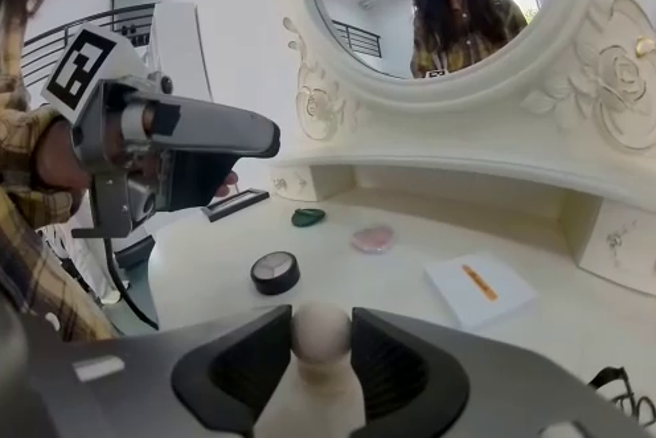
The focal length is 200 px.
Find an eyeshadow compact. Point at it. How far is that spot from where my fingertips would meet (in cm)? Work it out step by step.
Where the fingertips would meet: at (312, 304), depth ≈ 10.7 cm
Eyeshadow compact: at (275, 270), depth ≈ 18.5 cm
Forward = object depth - fingertip depth = 18.5 - 10.7 = 7.8 cm
Right of the fingertips ≈ -4.0 cm
Down from the fingertips ≈ 0.5 cm
Distance = sqrt(forward^2 + right^2 + down^2) = sqrt(7.8^2 + (-4.0)^2 + 0.5^2) = 8.8 cm
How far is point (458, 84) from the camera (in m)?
0.209
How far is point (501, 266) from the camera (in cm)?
13.6
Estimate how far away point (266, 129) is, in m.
0.121
